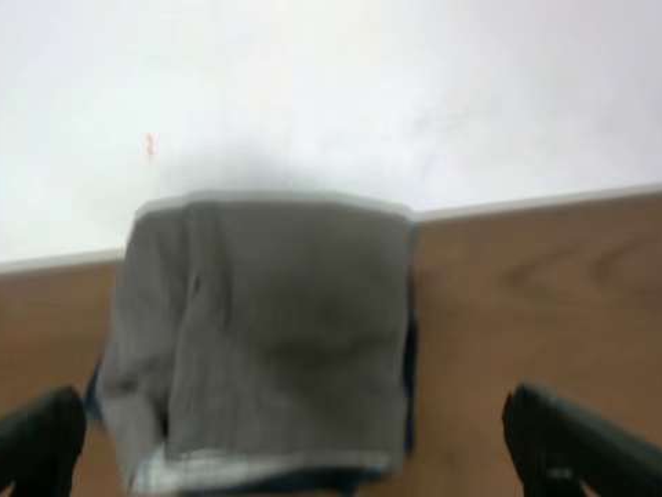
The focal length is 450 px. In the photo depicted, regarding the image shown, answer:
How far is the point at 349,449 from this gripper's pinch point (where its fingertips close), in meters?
0.268

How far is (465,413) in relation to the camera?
1.417 feet

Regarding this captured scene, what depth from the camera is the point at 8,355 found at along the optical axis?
0.513m

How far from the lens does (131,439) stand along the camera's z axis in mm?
321

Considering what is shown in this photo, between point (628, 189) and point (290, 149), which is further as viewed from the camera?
point (628, 189)

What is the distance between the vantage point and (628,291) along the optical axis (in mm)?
494

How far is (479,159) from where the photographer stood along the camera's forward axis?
0.506 metres

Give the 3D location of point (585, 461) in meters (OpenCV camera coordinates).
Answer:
(0.041, 0.034, 0.074)

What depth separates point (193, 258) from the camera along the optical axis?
1.363ft

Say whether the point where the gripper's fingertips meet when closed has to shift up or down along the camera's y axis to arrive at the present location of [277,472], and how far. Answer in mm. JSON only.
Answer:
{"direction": "down", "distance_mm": 137}

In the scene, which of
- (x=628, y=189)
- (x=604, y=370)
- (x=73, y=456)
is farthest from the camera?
(x=628, y=189)

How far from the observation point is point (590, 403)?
429 millimetres

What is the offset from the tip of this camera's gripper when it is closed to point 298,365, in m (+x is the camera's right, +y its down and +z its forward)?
(-0.020, 0.065, 0.285)

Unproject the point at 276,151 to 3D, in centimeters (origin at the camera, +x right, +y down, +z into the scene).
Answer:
(-5.8, -10.3, 47.1)

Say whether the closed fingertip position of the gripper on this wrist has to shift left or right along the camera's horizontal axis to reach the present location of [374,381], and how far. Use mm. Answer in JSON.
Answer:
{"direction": "right", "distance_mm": 43}

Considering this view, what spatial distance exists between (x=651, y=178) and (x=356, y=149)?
358 millimetres

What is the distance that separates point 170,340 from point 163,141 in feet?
0.669

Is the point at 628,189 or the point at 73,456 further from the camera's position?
the point at 628,189

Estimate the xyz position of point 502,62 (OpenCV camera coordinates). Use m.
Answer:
(0.154, -0.168, 0.416)

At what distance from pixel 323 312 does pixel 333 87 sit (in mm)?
208

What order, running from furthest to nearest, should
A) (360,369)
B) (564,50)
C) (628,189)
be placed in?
(628,189) > (564,50) > (360,369)

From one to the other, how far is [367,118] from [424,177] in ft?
0.361

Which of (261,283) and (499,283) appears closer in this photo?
(261,283)

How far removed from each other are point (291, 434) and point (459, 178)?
339mm

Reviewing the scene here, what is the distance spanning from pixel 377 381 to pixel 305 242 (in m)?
0.153

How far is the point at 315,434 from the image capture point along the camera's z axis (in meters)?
0.339

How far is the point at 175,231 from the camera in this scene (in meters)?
0.427
